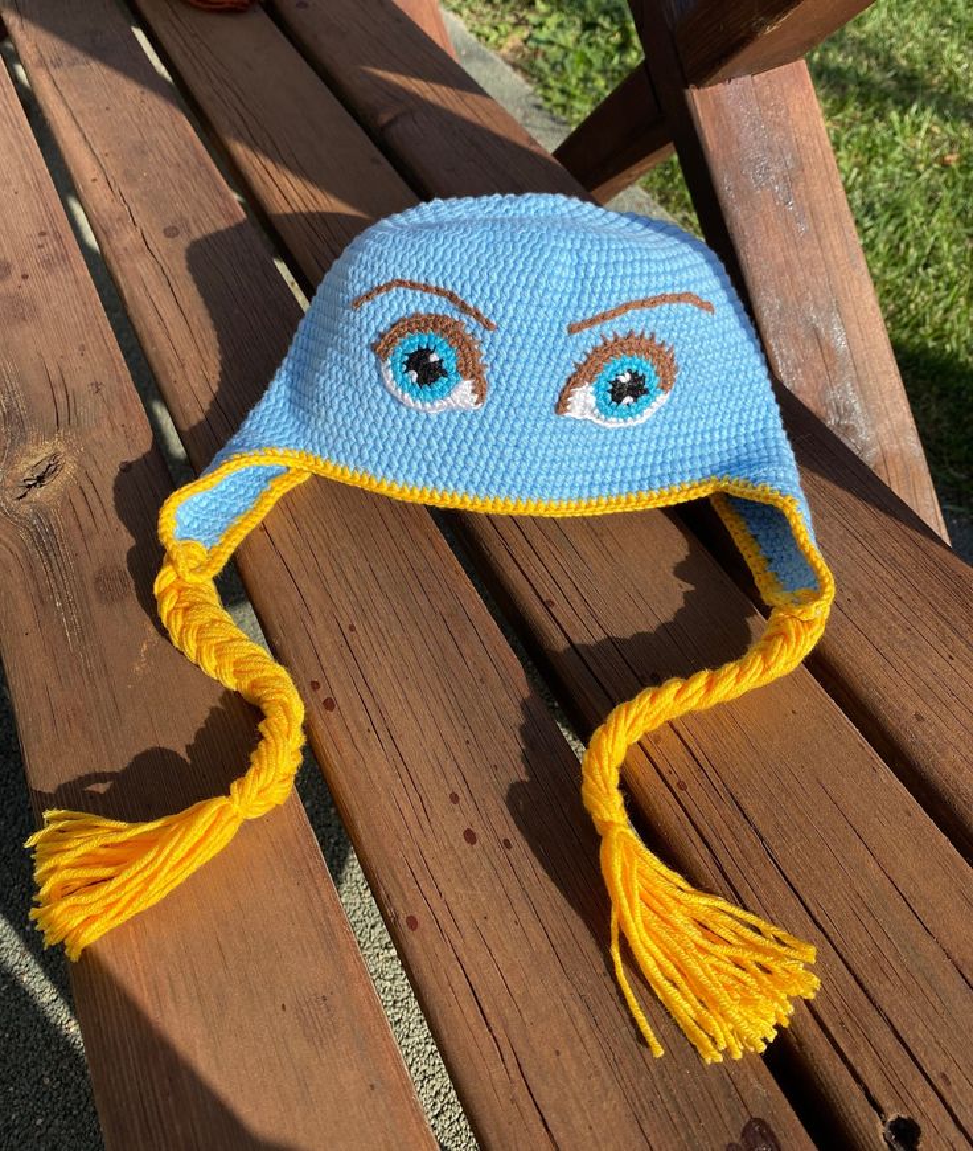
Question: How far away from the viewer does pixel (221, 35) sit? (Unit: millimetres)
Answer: Roughly 827 millimetres.

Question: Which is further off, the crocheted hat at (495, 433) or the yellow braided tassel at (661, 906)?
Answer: It's the crocheted hat.

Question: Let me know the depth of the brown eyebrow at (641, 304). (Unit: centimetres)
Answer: I'd estimate 57.4 centimetres.

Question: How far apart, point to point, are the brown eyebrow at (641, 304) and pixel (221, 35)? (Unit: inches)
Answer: Best guess: 15.5 inches.

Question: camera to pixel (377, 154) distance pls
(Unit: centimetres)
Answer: Looks like 76.1 centimetres.

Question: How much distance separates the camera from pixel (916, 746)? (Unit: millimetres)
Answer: Pixel (916, 746) sits about 554 millimetres away.

